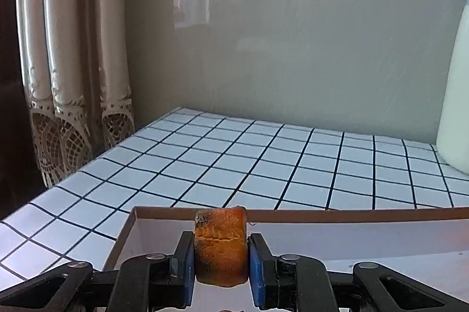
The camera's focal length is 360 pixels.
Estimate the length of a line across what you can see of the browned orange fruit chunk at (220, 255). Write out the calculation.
Physical size ≈ 3.3 cm
Endpoints: (219, 208), (222, 287)
Apparent size = √((222 - 219)² + (287 - 208)²) = 79 px
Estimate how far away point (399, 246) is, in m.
0.26
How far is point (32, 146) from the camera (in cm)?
65.1
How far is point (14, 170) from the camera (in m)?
0.64
